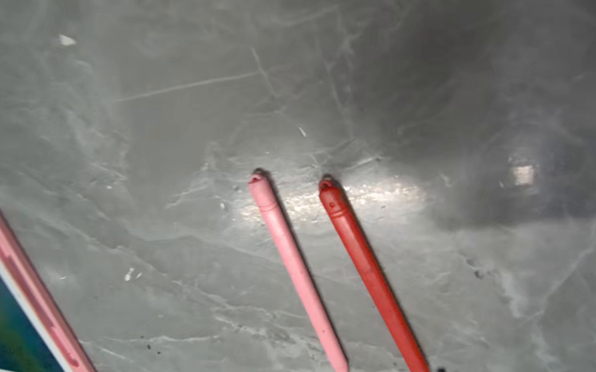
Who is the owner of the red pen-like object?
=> The owner of the red pen-like object cannot be determined from the photograph.
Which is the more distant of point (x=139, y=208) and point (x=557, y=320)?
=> I think point (x=139, y=208).
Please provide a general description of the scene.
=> Two slender, pen-like sticks, one pink and one red, lie side by side on a grey surface with a marbled pattern. Part of an object with a pink border is visible at the left edge. Light reflects off the glossy surface.
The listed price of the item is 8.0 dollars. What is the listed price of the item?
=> The listed price of the item is 8.0 dollars.
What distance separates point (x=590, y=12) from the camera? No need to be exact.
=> The camera is 9 centimetres from point (x=590, y=12).
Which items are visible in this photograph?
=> The photograph shows a pink pen-like stick, a red pen-like stick and part of a pink-edged object, all on a grey marbled surface.
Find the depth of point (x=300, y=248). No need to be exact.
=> I'd estimate 15 centimetres.
